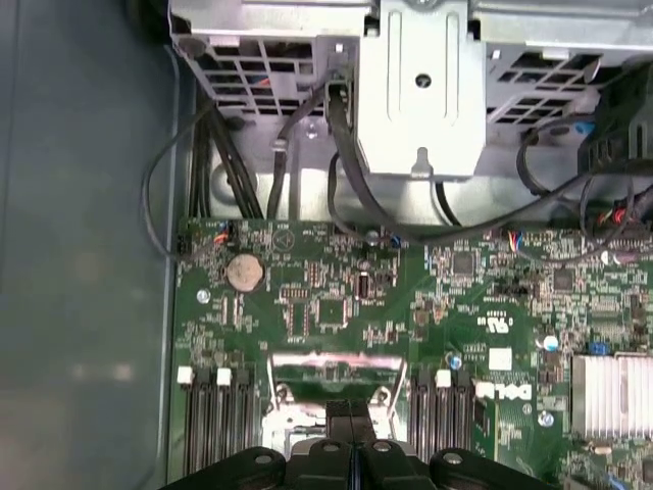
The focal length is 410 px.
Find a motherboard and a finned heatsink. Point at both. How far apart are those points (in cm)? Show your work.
Motherboard: pixel (476, 347), depth ≈ 22.8 cm
Finned heatsink: pixel (613, 387), depth ≈ 21.9 cm
Offset across the image ≈ 7.5 cm
Depth offset = 22.8 - 21.9 = 0.9 cm
Total distance = √(offset across the image² + depth offset²) = √(7.5² + 0.9²) = 7.6 cm
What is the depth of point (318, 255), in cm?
23.0
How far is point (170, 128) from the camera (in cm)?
22.0
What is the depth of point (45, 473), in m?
0.12
